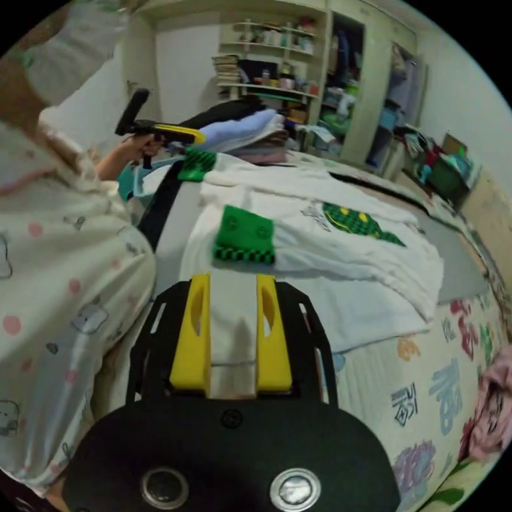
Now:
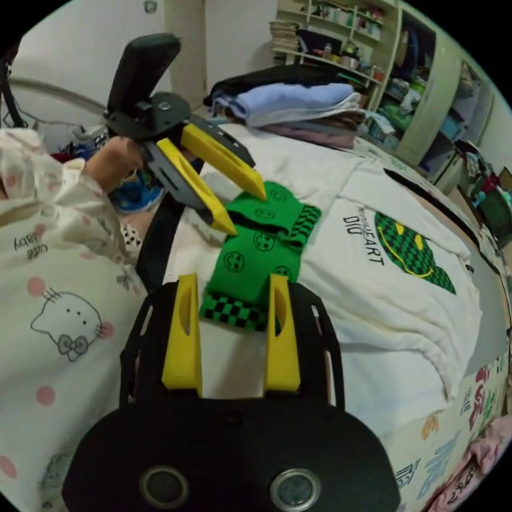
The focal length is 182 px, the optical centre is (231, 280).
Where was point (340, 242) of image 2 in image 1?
[300, 226]
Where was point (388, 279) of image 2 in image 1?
[341, 242]
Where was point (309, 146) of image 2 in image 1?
[261, 165]
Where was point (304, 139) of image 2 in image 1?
[256, 160]
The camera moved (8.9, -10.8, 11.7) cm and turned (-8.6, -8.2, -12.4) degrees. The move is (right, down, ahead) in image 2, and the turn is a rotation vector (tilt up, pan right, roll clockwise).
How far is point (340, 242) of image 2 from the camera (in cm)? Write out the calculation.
Match in image 1: (300, 226)
Lens distortion: too large to triangulate
Depth by eye ~ 37.6 cm
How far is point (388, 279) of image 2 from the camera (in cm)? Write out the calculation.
Match in image 1: (341, 242)
Lens distortion: too large to triangulate
Depth by eye ~ 32.8 cm
